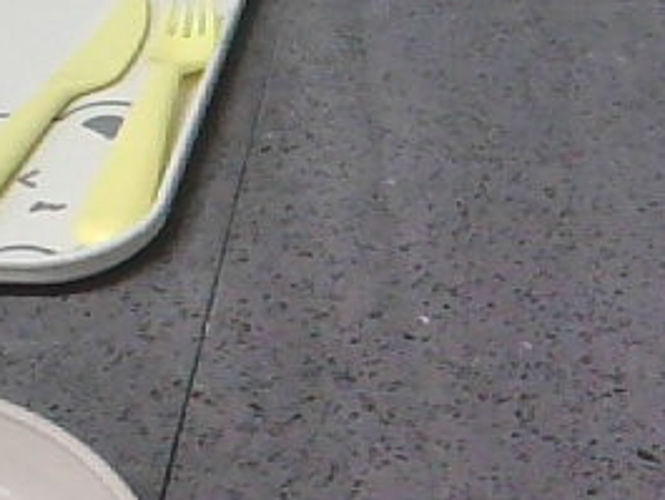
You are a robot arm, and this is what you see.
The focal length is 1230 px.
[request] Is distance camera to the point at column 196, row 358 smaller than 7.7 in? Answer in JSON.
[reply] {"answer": false}
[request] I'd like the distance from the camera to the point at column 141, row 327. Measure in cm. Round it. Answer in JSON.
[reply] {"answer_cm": 37}
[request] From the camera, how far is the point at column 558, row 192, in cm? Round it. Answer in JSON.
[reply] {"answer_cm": 41}
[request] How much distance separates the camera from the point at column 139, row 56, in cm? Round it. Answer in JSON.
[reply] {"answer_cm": 49}
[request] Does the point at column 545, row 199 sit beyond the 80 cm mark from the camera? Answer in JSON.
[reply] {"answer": false}
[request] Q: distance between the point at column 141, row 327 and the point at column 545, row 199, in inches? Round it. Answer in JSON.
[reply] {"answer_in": 5}
